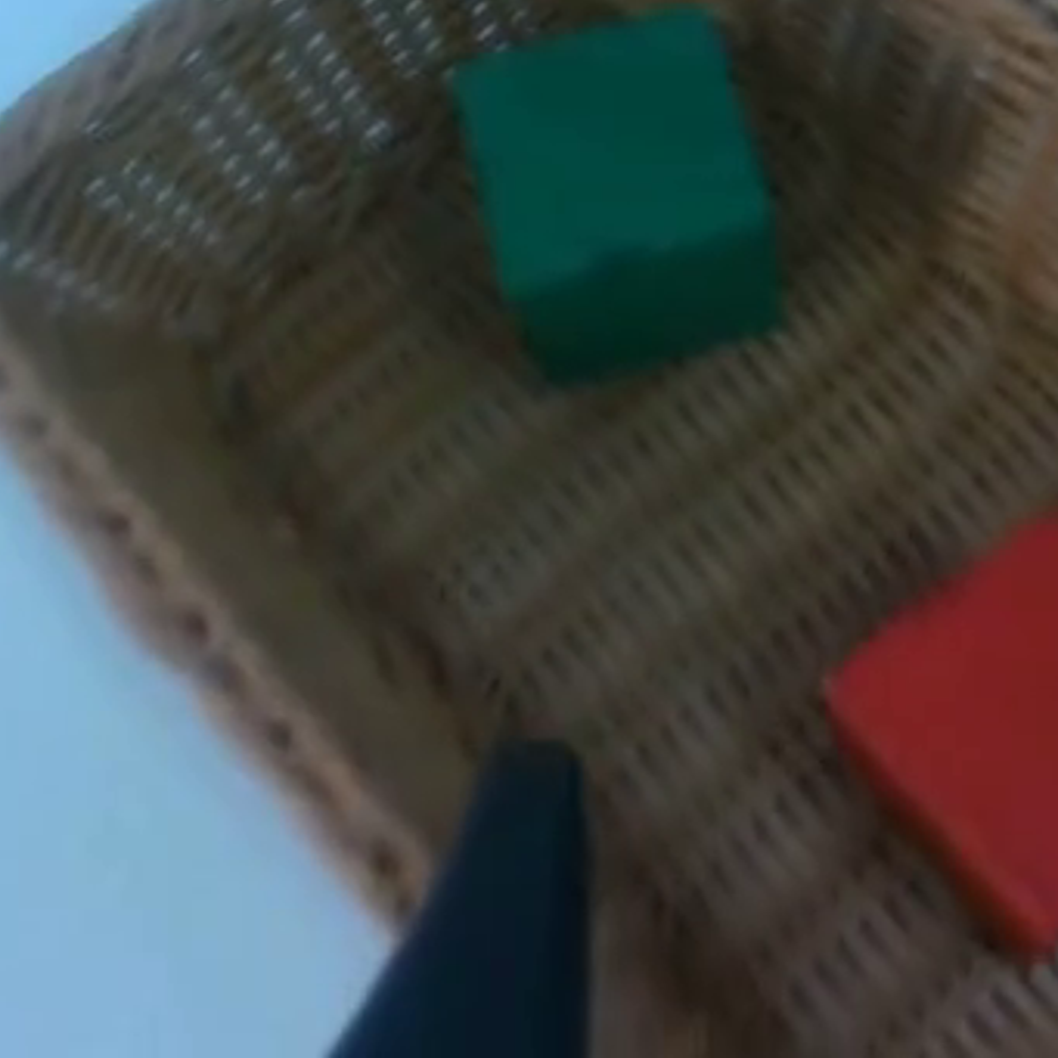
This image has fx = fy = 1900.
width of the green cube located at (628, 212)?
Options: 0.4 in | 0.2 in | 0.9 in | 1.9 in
1.9 in
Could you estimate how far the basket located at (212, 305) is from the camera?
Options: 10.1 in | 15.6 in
15.6 in
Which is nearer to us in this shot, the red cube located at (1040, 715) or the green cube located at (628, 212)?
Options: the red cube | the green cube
the red cube
